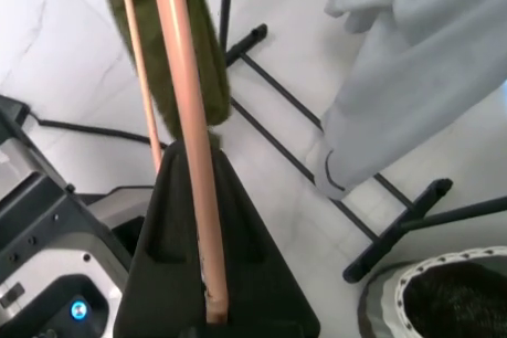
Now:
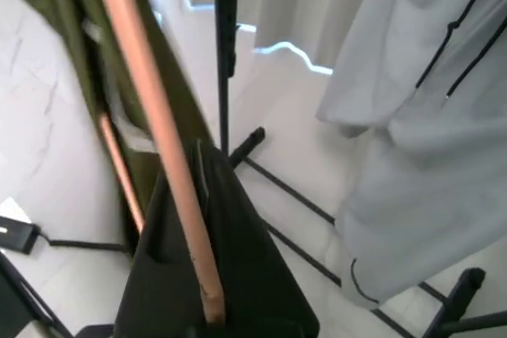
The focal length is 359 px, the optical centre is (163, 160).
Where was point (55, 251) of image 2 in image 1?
[45, 130]
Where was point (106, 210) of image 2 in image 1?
[96, 96]
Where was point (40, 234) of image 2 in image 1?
[29, 113]
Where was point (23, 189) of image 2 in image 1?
[13, 68]
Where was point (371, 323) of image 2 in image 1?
[336, 218]
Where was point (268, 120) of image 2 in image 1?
[273, 20]
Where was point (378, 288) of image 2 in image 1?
[345, 173]
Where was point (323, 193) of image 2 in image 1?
[315, 98]
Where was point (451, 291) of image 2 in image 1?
[417, 197]
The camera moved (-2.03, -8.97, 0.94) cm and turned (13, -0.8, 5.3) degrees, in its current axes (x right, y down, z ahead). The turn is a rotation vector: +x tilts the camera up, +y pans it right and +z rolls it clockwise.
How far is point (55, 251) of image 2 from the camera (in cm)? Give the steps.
In image 1: (45, 130)
Lens distortion: small
With the camera's turn undone = (45, 130) rotated by (-13, 0.8, -5.3) degrees = (51, 223)
Shift in y = 223 - 251 = -28 px
Pixels from centre = 223 - 160 = 63 px
Depth = (focal length · move down - pixels from centre · move ahead) / shift = (359 · (-8.97) - 63 · 0.94) / (-28) = (-3220.23 - 59.22) / (-28) = -3279.45 / (-28) = 117.1 cm
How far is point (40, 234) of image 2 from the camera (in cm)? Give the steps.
In image 1: (29, 113)
Lens distortion: small
With the camera's turn undone = (29, 113) rotated by (-13, 0.8, -5.3) degrees = (35, 207)
Shift in y = 207 - 234 = -27 px
Pixels from centre = 207 - 160 = 47 px
Depth = (focal length · move down - pixels from centre · move ahead) / shift = (359 · (-8.97) - 47 · 0.94) / (-27) = (-3220.23 - 44.18) / (-27) = -3264.41 / (-27) = 120.9 cm
